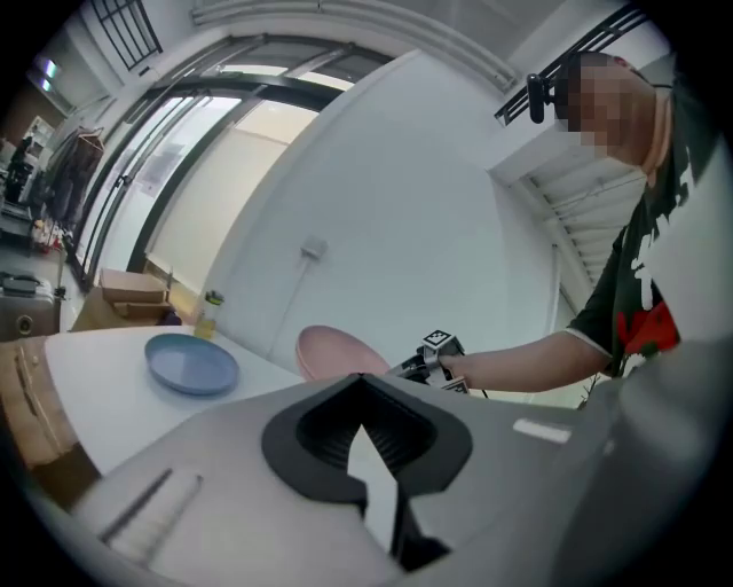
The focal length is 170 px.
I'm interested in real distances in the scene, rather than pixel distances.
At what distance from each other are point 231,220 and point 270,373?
97.2 centimetres

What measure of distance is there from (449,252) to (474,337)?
0.497m

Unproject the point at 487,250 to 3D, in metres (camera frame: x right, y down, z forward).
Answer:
(0.761, -0.247, 0.920)

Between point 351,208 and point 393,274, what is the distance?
360 mm

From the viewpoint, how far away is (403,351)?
76.1cm

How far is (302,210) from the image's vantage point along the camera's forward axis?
0.694m

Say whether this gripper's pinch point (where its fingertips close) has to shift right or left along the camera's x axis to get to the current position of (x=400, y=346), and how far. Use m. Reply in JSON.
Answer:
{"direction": "right", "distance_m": 0.158}

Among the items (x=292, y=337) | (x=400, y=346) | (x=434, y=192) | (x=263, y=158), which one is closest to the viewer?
(x=292, y=337)

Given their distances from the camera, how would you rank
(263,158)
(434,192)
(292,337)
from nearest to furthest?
(292,337), (434,192), (263,158)

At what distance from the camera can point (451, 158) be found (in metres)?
0.911

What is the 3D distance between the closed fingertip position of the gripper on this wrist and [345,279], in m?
0.627

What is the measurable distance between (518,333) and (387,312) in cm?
103.2

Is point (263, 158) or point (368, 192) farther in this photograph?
point (263, 158)

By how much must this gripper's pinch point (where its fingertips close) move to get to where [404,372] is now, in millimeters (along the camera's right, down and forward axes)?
(82, 125, 242)

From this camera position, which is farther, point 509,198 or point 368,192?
point 509,198

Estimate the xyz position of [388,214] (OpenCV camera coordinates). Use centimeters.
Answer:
(11.9, -36.1, 78.0)

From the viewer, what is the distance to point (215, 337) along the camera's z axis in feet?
1.755

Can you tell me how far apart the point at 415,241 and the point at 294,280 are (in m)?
0.580

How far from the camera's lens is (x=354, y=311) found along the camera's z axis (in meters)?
0.723

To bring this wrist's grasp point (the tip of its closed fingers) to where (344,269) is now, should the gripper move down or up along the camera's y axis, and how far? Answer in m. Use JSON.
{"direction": "up", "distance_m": 0.141}

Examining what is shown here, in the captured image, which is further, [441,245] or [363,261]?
[441,245]

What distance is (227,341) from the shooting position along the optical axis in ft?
1.841

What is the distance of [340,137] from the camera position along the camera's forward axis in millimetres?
747

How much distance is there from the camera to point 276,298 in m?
0.658

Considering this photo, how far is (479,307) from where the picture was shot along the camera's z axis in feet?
2.880

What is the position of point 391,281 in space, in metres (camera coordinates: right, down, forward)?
(0.122, -0.041, 0.765)

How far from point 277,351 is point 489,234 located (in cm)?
134.0
